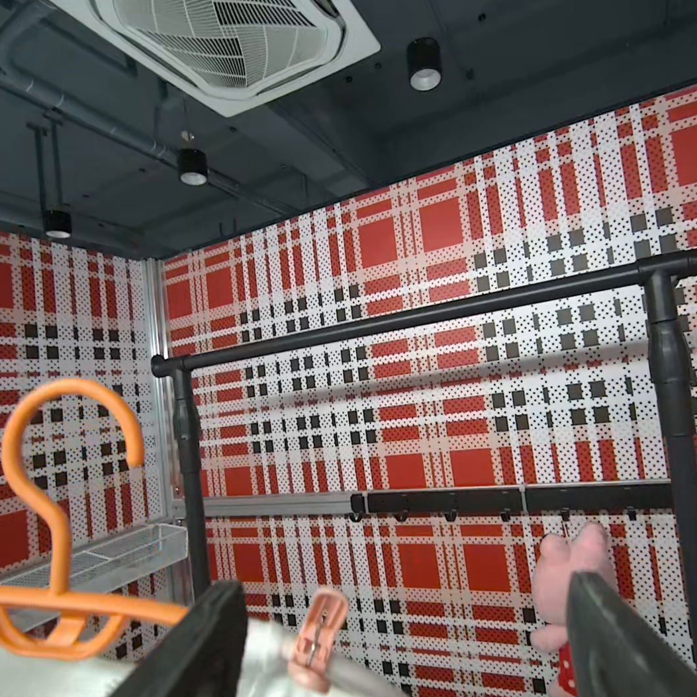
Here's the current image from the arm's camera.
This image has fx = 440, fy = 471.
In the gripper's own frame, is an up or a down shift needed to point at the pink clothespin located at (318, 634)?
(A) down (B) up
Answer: A
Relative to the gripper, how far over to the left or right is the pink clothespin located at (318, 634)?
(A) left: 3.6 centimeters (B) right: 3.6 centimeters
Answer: A
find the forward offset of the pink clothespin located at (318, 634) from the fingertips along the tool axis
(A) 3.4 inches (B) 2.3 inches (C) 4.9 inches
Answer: B
